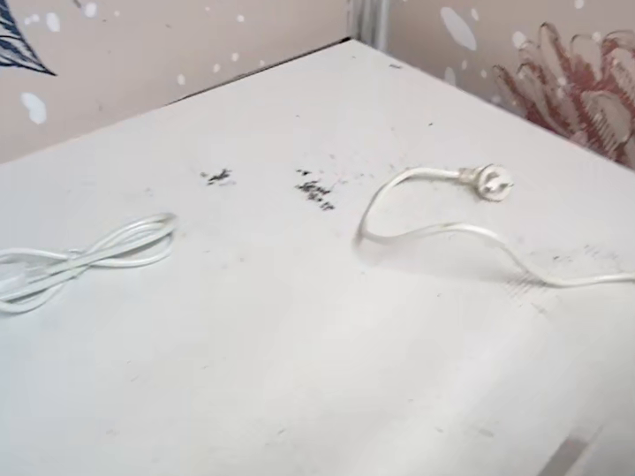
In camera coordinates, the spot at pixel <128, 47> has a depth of 66.9 cm.
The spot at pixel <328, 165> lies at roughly 60.1 cm from the camera.
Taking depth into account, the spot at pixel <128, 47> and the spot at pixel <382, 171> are 29.5 cm apart.
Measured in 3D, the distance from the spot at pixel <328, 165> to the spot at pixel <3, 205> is 28.6 cm.
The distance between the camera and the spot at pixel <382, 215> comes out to 54.2 cm.
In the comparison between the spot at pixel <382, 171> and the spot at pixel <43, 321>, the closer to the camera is the spot at pixel <43, 321>.
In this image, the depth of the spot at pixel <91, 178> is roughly 56.9 cm.
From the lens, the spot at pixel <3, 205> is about 53.7 cm away.
